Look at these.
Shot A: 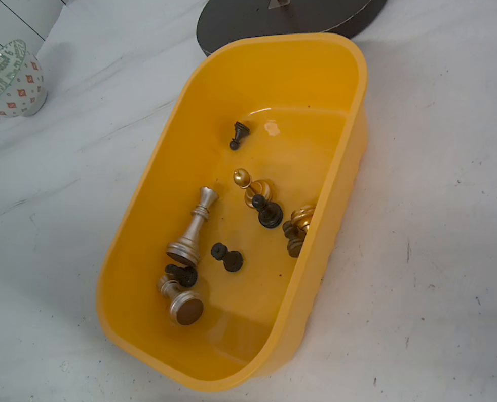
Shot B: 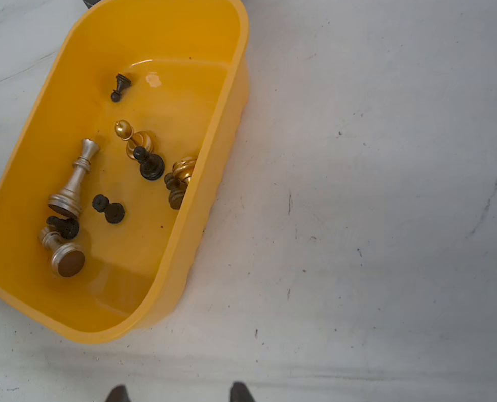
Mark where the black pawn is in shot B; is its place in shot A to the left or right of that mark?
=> Right.
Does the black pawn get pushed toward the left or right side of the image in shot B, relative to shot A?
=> Left.
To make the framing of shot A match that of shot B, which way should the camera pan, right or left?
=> Right.
